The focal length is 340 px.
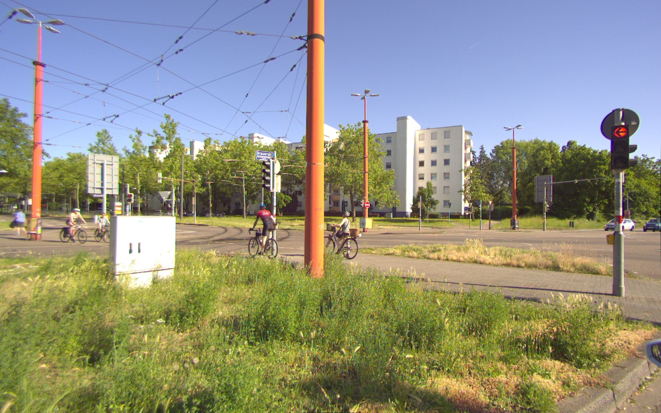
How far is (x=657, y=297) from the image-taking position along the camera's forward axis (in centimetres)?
629

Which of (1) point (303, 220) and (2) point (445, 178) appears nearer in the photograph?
(1) point (303, 220)

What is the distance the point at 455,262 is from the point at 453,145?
213 ft

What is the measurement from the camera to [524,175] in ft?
247

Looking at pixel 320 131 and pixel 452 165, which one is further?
pixel 452 165

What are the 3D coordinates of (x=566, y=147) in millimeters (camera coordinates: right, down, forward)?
(51755, -13042, 75245)

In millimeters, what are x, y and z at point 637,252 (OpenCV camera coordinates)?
(11734, 1611, 13070)

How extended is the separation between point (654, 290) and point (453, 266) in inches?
162

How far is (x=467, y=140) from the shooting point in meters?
71.8

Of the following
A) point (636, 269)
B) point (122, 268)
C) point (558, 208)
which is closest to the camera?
point (122, 268)

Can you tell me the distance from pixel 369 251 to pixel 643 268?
8197mm

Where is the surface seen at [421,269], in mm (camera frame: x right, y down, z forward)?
(2343, 1542, 9022)

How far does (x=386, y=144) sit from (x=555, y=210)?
1379 inches

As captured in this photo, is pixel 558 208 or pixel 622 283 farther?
pixel 558 208

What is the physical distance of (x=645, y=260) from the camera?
36.6 ft

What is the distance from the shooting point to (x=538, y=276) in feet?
26.5

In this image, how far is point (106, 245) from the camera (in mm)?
6579

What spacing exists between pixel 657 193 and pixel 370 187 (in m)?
59.1

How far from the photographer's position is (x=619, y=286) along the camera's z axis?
23.1 feet

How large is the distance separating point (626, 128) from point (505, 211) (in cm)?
6674

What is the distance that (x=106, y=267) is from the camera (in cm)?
621

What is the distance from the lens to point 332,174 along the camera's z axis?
172ft

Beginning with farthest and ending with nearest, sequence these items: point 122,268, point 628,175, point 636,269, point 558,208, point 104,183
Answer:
point 628,175 > point 558,208 > point 104,183 > point 636,269 > point 122,268
